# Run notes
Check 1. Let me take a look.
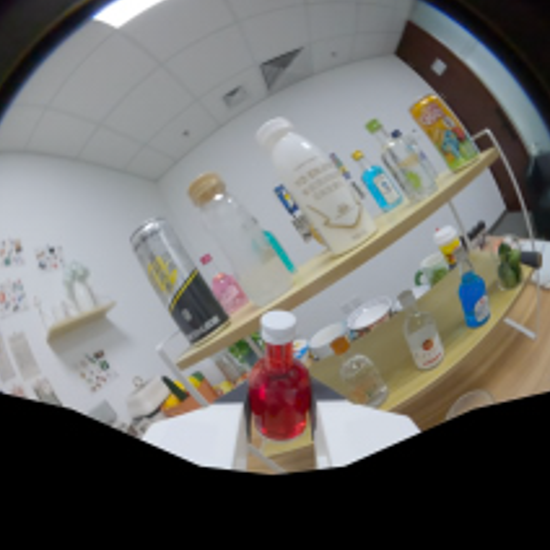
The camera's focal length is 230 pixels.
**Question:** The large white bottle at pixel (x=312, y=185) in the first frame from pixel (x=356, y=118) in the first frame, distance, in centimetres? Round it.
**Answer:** 225 centimetres

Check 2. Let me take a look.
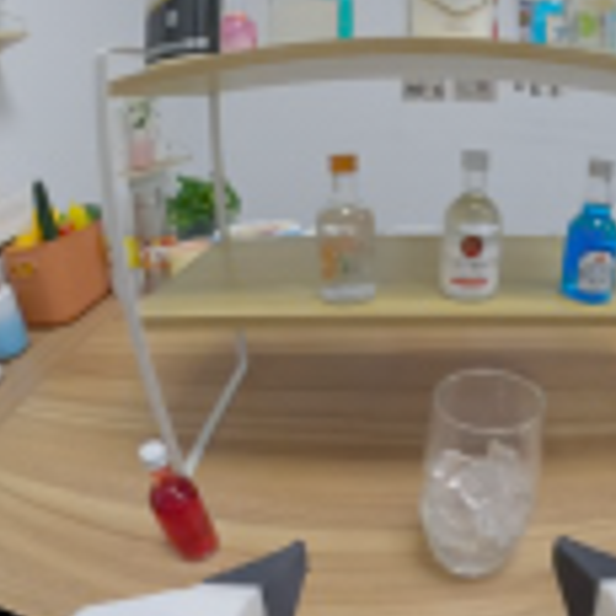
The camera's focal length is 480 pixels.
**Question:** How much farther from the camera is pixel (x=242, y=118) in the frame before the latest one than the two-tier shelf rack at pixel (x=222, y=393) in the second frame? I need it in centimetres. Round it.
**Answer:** 137 centimetres

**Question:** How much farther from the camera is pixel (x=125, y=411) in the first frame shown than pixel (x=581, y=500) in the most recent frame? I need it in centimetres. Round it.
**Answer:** 36 centimetres

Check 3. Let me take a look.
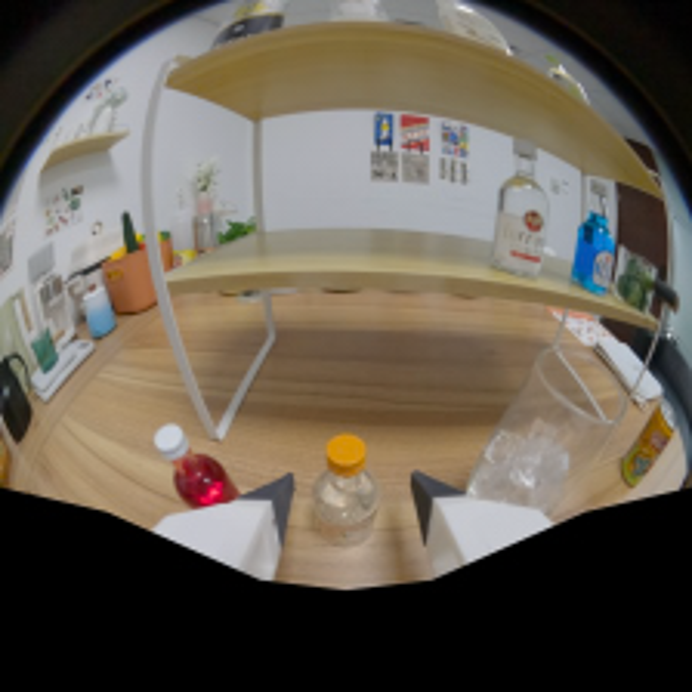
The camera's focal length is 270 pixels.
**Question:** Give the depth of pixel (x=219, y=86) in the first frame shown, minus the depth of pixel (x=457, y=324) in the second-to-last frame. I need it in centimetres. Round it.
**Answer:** 106 centimetres

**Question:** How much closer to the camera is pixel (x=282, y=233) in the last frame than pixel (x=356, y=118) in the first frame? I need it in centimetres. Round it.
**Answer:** 143 centimetres

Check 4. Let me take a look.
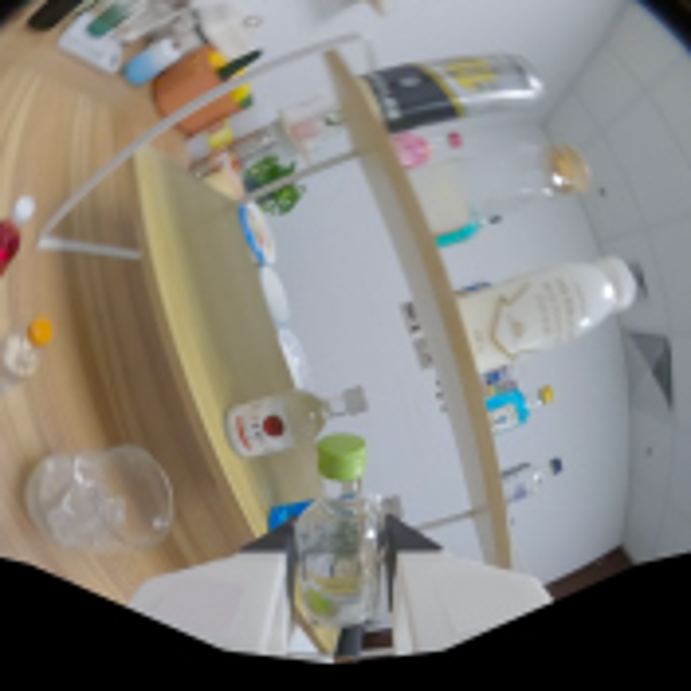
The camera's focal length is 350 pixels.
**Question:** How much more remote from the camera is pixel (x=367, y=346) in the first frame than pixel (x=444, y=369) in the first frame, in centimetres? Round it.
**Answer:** 16 centimetres

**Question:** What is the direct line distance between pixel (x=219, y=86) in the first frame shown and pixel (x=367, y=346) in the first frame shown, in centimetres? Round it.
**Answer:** 206 centimetres

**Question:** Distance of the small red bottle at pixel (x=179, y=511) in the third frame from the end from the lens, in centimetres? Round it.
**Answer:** 29 centimetres

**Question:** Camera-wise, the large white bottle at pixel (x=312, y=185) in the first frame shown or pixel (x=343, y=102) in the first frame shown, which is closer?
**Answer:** The large white bottle at pixel (x=312, y=185) in the first frame shown

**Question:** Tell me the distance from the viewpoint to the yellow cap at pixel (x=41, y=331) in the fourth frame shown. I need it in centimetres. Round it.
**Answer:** 15 centimetres

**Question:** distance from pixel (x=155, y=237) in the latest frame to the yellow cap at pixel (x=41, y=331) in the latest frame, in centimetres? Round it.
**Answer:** 11 centimetres

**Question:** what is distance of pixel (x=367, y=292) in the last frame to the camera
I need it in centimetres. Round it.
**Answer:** 200 centimetres

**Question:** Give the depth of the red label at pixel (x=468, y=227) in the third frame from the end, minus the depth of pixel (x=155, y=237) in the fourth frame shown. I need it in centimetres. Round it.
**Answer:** 7 centimetres

